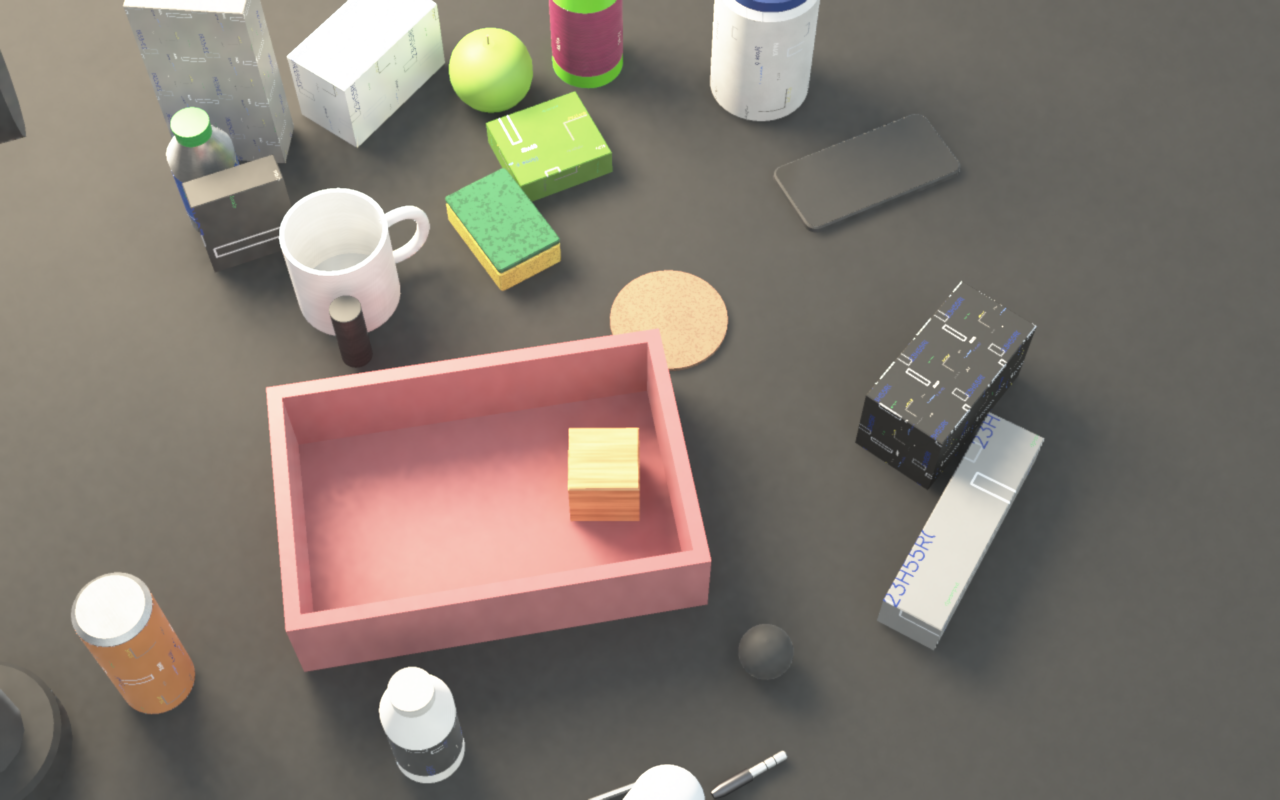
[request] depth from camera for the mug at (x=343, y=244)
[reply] Relative to the camera, the mug at (x=343, y=244) sits at a depth of 1.40 metres.
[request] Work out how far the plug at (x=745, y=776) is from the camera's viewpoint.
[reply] By my estimate, the plug at (x=745, y=776) is 1.18 metres from the camera.
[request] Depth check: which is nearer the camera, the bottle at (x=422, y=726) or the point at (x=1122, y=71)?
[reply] Out of the bottle at (x=422, y=726) and the point at (x=1122, y=71), closest to the camera is the bottle at (x=422, y=726).
